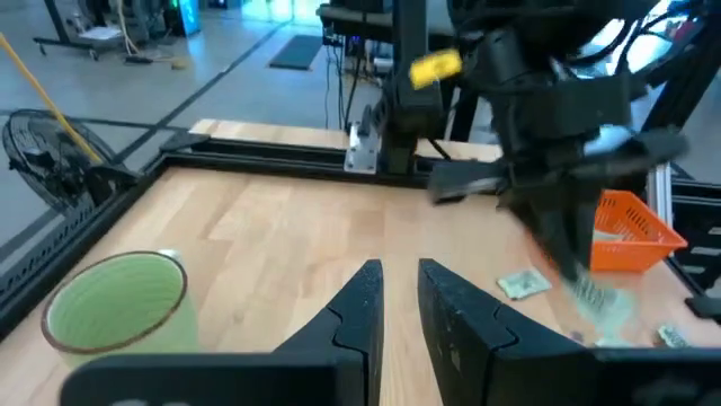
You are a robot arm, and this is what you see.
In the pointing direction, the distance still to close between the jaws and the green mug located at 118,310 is 14.5 cm.
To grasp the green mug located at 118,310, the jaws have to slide left.
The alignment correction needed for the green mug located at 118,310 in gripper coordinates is 20.6 cm left and 12.1 cm down.
